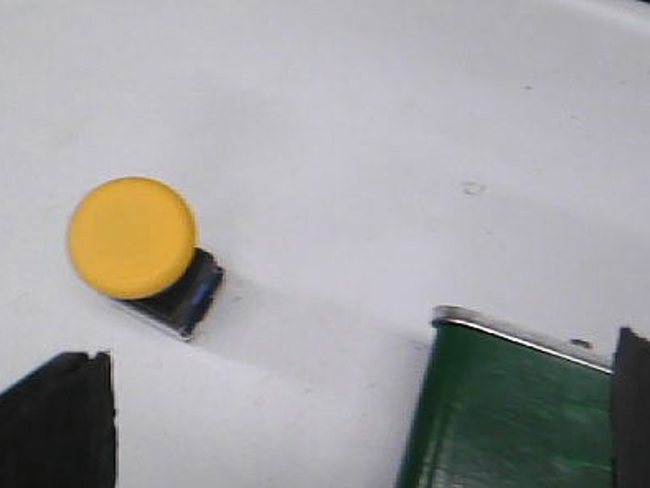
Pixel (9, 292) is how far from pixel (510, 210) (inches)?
I get 7.9 in.
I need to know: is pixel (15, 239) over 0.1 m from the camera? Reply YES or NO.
YES
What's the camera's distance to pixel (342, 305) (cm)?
About 31.7 cm from the camera.
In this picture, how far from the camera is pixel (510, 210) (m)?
0.331 m.
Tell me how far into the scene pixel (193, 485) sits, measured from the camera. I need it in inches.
Approximately 11.7 in.
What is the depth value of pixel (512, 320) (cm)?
Somewhere near 31.6 cm.
